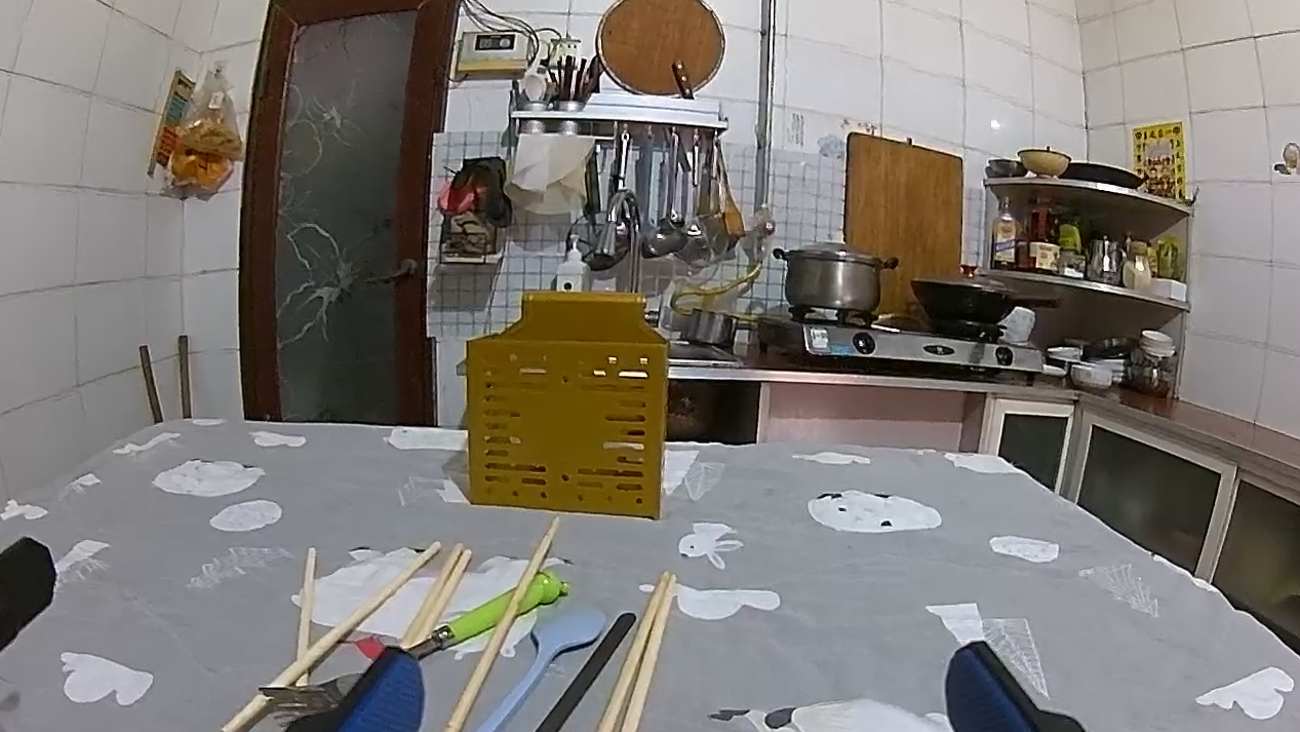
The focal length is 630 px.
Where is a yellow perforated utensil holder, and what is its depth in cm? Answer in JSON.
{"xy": [567, 392], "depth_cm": 45.6}
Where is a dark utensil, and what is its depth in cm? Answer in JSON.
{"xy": [1103, 174], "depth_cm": 151.5}
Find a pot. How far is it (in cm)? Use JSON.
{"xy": [830, 276], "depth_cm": 144.4}
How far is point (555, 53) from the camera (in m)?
1.480
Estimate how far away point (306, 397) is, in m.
1.675
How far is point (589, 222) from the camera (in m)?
1.628
